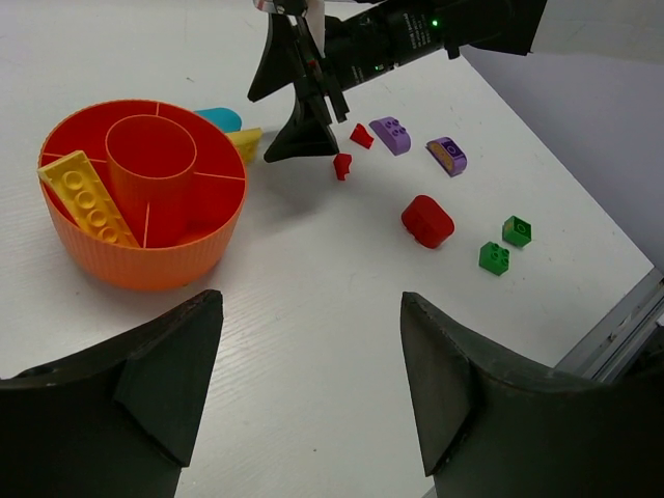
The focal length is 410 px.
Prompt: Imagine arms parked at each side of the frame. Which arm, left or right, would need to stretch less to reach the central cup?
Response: left

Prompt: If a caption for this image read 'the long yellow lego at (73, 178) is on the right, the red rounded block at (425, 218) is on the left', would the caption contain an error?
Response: yes

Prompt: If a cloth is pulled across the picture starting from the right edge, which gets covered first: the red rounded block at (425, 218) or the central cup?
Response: the red rounded block

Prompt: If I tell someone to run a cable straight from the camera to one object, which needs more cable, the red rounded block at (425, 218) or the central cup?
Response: the red rounded block

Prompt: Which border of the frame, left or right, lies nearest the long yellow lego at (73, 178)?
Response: left

